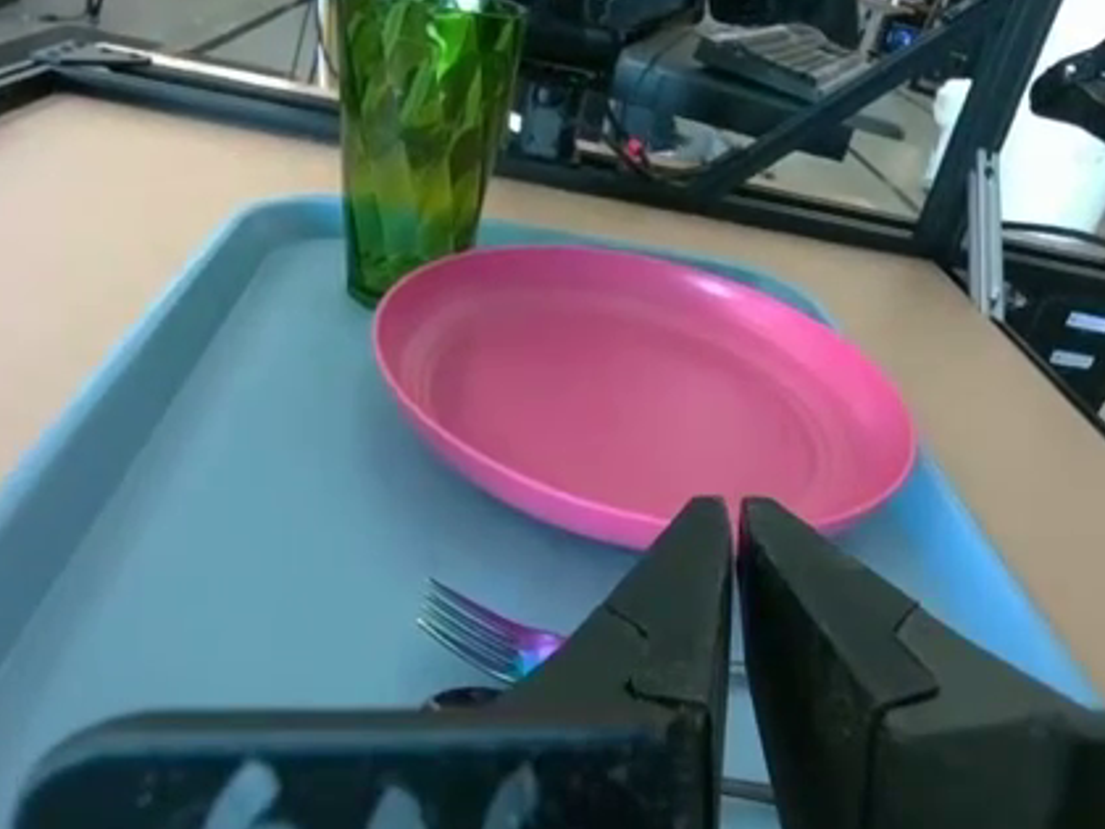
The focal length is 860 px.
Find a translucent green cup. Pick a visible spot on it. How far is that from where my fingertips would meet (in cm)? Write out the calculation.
Where the fingertips would meet: pixel (736, 534), depth ≈ 11.0 cm
Translucent green cup: pixel (424, 32), depth ≈ 38.6 cm
Forward = object depth − fingertip depth = 38.6 − 11.0 = 27.6 cm
Right of the fingertips ≈ -11.6 cm
Down from the fingertips ≈ -17.9 cm
Total distance = √(forward² + right² + down²) = √(27.6² + (-11.6)² + (-17.9)²) = 34.9 cm
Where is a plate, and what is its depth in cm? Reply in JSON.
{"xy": [611, 380], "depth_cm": 42.5}
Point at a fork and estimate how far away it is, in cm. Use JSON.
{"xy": [488, 640], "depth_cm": 27.0}
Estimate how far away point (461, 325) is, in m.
0.415
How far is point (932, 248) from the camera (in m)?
0.756
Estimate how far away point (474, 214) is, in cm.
45.1
